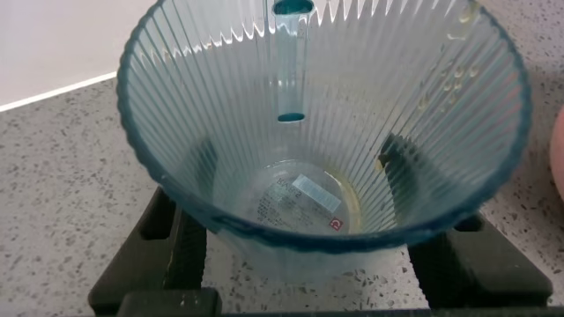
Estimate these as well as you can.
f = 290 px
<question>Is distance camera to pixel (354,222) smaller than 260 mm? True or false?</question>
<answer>true</answer>
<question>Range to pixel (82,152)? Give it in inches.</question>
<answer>7.6 in</answer>
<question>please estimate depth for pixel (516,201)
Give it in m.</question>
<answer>0.163 m</answer>
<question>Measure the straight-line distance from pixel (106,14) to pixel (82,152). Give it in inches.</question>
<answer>3.8 in</answer>
